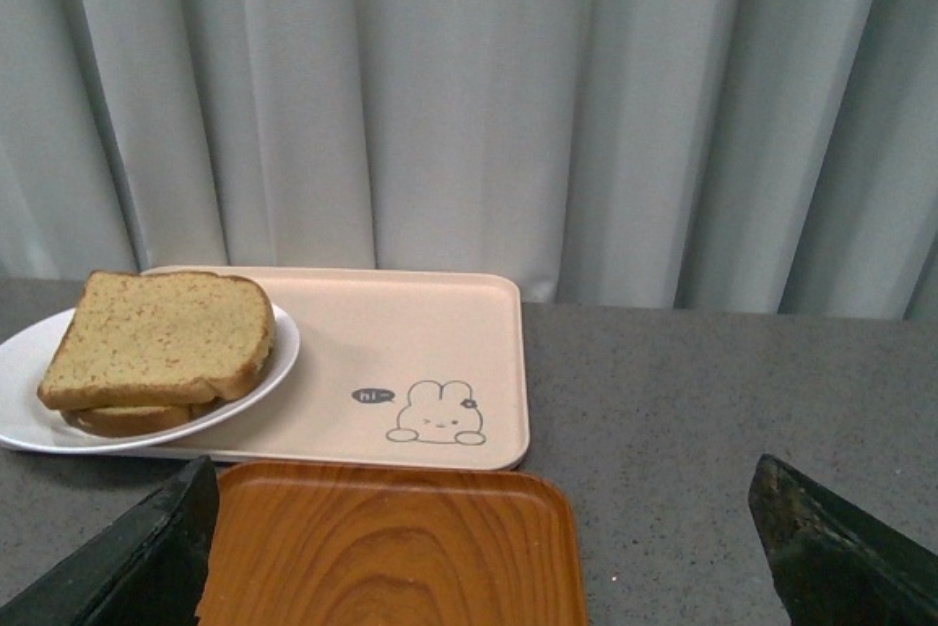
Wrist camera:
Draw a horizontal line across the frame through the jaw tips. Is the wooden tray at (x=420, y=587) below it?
Yes
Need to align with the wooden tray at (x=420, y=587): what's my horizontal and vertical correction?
Left 0.01 meters and down 0.23 meters
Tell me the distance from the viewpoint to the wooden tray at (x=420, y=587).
About 0.35 meters
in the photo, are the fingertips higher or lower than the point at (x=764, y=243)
Lower
